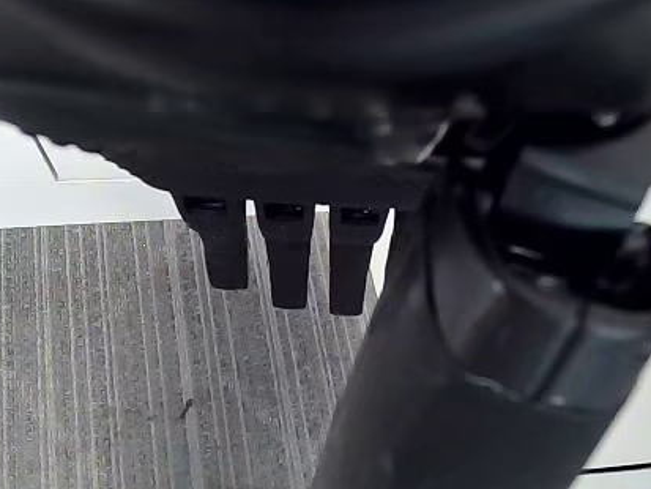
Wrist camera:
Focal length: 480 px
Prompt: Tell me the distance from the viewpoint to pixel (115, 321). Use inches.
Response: 23.8 in

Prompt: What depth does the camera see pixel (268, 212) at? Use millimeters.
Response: 118 mm

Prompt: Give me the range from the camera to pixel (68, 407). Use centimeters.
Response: 56.3 cm

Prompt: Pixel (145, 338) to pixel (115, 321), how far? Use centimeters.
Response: 4.3 cm

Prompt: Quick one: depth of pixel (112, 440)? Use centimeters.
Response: 55.3 cm

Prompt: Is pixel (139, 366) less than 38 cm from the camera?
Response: no

